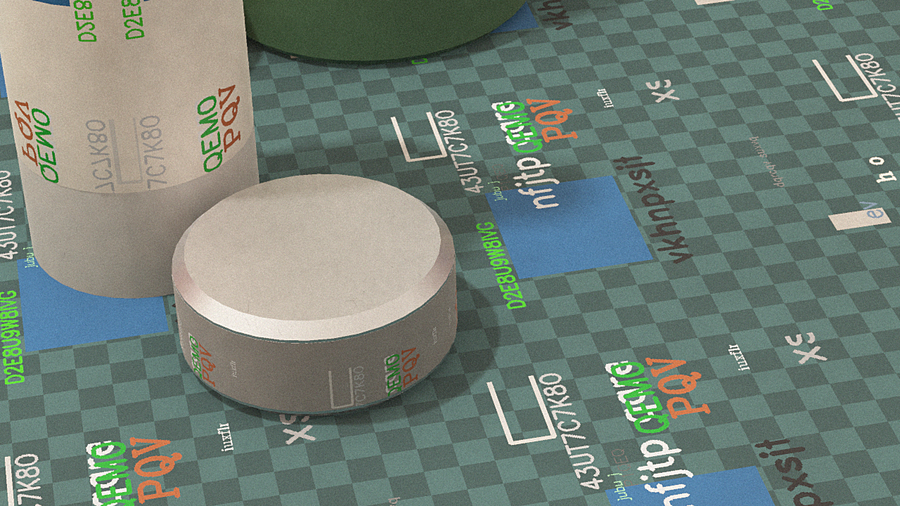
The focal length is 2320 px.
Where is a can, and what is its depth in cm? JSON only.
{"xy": [316, 294], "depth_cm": 67.2}
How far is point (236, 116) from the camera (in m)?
0.721
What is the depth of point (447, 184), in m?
0.782
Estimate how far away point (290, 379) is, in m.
0.669
